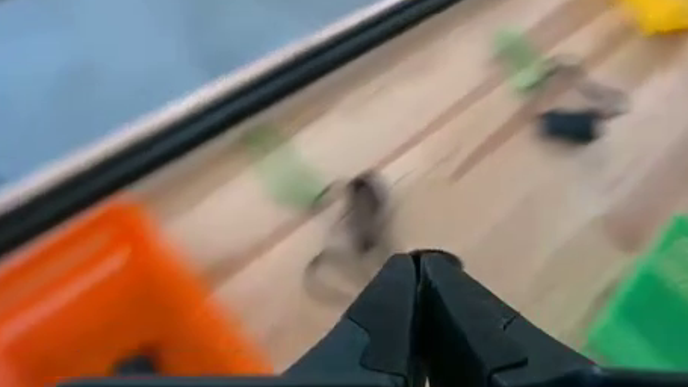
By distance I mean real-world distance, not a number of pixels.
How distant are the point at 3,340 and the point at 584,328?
1.196 feet

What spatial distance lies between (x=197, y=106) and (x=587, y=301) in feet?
1.05

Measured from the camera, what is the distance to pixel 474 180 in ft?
1.27

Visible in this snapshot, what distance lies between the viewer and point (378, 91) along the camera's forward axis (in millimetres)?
415

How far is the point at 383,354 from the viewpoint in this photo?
0.06 metres

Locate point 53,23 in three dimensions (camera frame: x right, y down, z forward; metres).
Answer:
(-0.869, -0.510, 1.511)

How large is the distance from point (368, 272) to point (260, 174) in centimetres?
10.6

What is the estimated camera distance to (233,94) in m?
0.38

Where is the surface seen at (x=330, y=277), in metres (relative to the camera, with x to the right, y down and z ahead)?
(-0.009, 0.057, 0.334)

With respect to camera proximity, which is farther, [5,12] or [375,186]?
[5,12]

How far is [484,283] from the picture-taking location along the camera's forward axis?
34.6cm

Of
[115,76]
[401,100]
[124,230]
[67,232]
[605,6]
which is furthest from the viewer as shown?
[115,76]

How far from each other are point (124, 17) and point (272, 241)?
1.49 m

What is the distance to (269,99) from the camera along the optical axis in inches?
15.29

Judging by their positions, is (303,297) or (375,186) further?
(375,186)

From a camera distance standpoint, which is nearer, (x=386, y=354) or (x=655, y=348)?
(x=386, y=354)

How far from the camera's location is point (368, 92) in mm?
413

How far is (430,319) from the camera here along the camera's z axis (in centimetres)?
8.6

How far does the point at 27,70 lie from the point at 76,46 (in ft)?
0.48

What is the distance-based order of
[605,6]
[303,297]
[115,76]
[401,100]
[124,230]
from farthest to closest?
1. [115,76]
2. [605,6]
3. [401,100]
4. [303,297]
5. [124,230]

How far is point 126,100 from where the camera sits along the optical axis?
141.4 centimetres

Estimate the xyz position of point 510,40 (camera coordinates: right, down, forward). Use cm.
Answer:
(16.3, -15.0, 46.9)

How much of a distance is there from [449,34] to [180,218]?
296mm
